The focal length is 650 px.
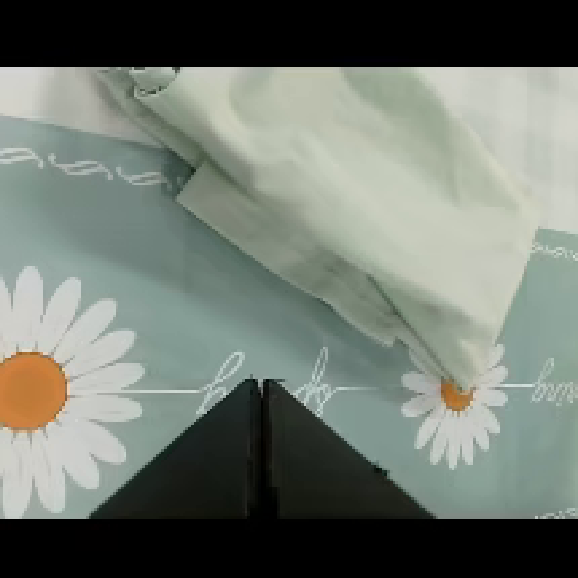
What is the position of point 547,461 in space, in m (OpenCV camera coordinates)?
(0.213, 0.142, 0.537)

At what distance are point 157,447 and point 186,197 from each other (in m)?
0.136

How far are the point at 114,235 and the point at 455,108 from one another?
279 millimetres

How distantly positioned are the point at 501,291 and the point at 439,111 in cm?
13.2

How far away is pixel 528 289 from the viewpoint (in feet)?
1.733

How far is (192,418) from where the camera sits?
0.351 m

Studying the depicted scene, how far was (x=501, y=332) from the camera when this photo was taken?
0.508 metres

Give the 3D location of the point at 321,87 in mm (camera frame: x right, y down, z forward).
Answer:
(20, -122, 395)

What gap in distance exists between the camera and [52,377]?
30.8cm

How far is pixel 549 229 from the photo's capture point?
547 mm

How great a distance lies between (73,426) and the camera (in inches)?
12.32

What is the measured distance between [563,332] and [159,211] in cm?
37.6

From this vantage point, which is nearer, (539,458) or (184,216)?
(184,216)

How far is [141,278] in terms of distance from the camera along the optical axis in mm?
338

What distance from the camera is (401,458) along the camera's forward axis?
44.1cm

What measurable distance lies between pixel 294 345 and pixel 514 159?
0.256 meters

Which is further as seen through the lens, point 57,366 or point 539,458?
point 539,458

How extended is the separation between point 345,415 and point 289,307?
8.1 centimetres

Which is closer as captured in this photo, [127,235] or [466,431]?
[127,235]

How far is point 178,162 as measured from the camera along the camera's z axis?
0.354 m

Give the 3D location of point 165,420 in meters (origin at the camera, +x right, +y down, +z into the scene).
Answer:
(-0.066, 0.070, 0.342)
